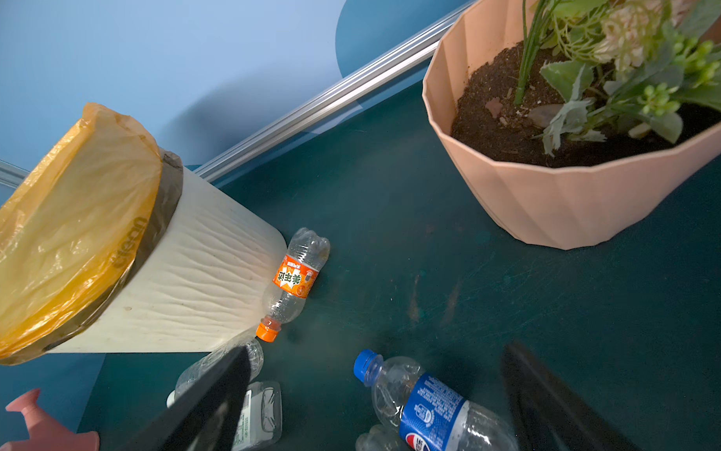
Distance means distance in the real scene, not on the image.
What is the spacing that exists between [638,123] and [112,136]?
17.17 inches

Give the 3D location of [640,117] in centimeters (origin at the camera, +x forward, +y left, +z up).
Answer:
(13.7, -15.3, 5.5)

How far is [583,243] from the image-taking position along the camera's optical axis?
0.838 feet

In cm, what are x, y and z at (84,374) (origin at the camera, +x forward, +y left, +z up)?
(64.3, 63.0, -31.7)

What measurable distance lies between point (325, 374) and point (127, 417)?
0.46 meters

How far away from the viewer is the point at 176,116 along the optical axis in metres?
0.54

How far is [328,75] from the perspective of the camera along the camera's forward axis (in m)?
0.48

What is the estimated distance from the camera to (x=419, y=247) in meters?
0.36

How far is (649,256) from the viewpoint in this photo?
240mm

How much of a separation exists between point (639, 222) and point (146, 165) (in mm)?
513

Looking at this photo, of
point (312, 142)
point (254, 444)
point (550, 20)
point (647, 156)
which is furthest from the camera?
point (312, 142)

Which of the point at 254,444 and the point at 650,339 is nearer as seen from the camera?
the point at 650,339

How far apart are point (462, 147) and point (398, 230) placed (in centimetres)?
22.4

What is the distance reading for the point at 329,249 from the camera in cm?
42.1

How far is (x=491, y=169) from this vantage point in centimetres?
16.5

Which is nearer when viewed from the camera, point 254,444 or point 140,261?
point 140,261

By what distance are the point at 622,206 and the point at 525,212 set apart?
54 mm

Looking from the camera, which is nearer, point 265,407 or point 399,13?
point 265,407

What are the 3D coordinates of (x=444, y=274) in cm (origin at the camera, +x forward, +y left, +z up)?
(33.1, -10.5, -5.5)

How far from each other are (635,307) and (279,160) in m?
0.62

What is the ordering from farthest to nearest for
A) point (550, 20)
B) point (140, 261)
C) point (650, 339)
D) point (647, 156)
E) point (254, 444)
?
point (254, 444), point (140, 261), point (650, 339), point (550, 20), point (647, 156)

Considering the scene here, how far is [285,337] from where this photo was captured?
1.371 feet

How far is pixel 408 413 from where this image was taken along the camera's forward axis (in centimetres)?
24.6
